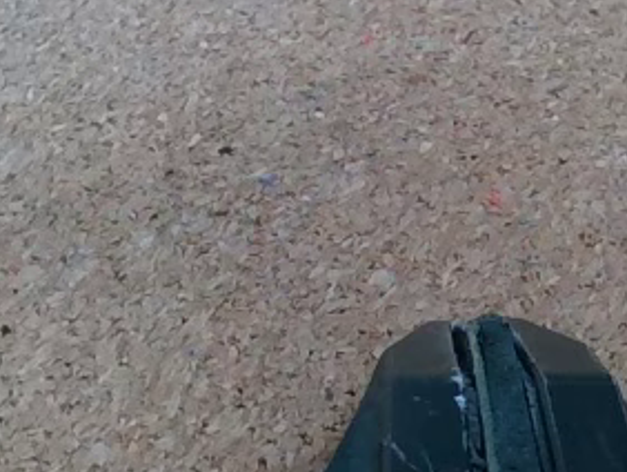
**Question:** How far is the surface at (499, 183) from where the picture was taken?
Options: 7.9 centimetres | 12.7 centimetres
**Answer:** 12.7 centimetres

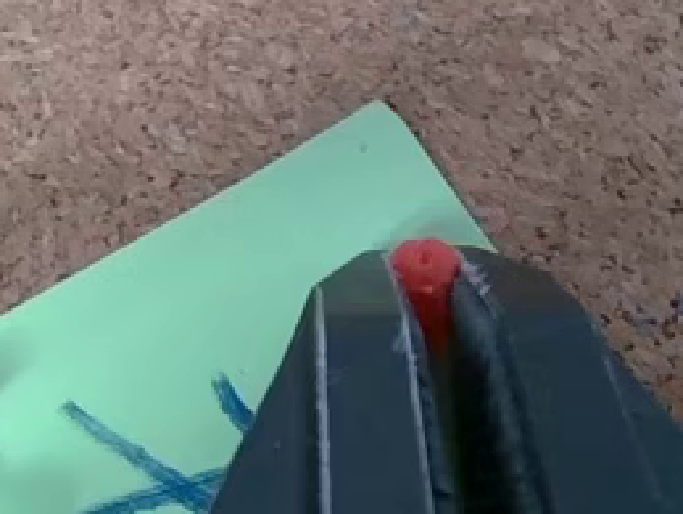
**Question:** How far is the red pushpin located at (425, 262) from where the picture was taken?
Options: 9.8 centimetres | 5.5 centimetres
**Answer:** 9.8 centimetres

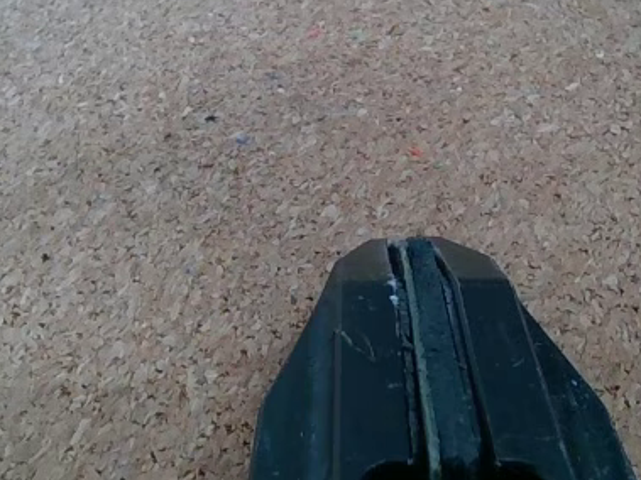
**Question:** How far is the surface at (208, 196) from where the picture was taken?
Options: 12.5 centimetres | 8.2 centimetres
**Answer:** 12.5 centimetres

